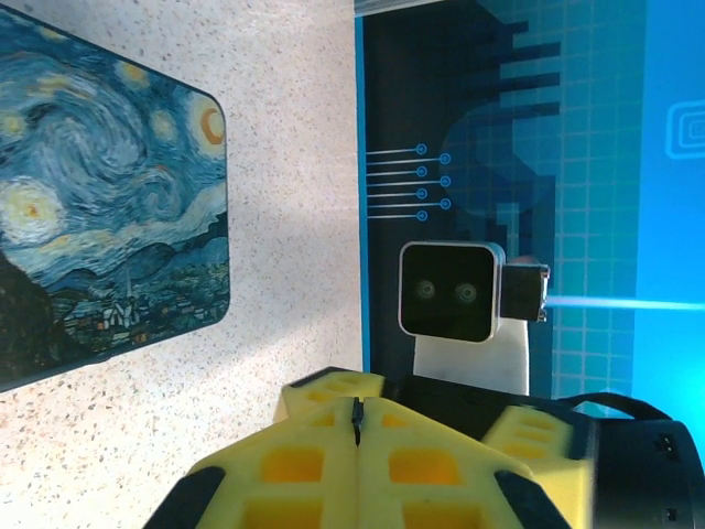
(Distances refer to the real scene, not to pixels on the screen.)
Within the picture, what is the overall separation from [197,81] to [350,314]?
41.0cm

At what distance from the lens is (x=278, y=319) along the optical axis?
0.456 meters

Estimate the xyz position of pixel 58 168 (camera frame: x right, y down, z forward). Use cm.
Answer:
(-10.9, -3.6, 15.8)

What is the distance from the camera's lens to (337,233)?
1.998ft

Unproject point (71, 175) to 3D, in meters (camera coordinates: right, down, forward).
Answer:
(-0.108, -0.034, 0.163)

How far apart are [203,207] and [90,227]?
0.069 metres

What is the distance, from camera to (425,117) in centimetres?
70.9

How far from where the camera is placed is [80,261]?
16.7 cm

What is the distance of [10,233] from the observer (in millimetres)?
143

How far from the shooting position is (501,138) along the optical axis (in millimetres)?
671

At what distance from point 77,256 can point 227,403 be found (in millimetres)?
244

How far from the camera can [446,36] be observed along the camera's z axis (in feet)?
2.244

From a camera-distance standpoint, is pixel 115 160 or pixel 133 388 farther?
pixel 133 388

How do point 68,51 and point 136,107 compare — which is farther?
point 136,107

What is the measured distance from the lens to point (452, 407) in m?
0.174

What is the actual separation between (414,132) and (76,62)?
1.997 ft

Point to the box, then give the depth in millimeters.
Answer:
(99,198), 174 millimeters

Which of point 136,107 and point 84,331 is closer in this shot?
point 84,331
